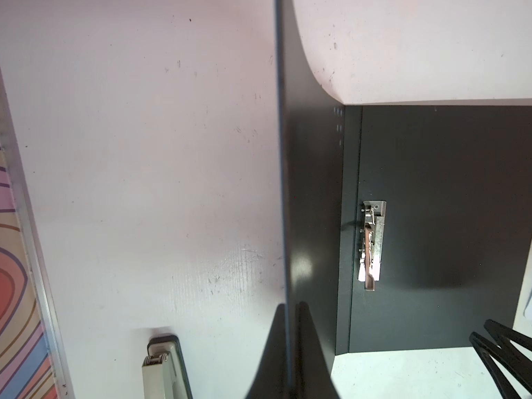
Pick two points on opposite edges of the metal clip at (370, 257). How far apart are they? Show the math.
Actual size ≈ 11.1 cm
Edge pixels: (368, 290), (374, 200)
Size in pixels = √((374 - 368)² + (290 - 200)²) = 90 px
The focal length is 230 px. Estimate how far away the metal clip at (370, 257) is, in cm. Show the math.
Distance from the camera = focal length × actual size / size in pixels = 230 × 11.1 / 90 = 28.4 cm
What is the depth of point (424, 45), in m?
0.254
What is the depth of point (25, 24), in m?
0.221
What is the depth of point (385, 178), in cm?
27.7
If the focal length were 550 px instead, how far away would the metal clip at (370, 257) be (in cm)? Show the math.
Distance from the camera = focal length × actual size / size in pixels = 550 × 11.1 / 90 = 67.8 cm
